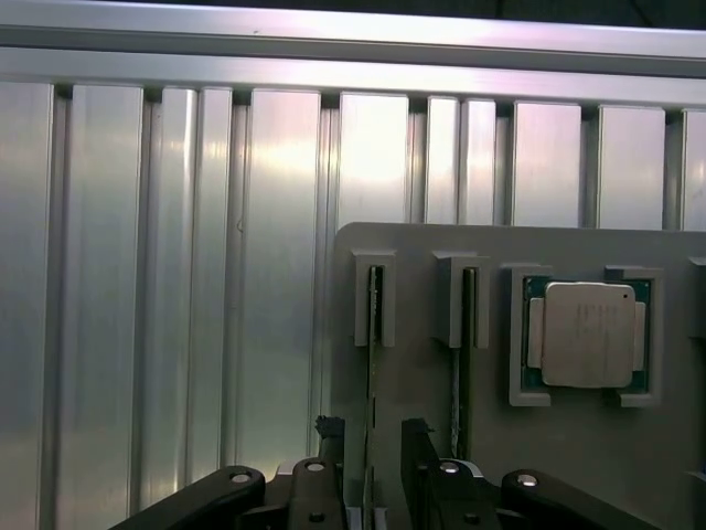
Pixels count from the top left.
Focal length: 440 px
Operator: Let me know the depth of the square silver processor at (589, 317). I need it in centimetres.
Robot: 17.6
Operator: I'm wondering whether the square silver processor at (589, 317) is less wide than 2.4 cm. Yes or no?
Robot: no
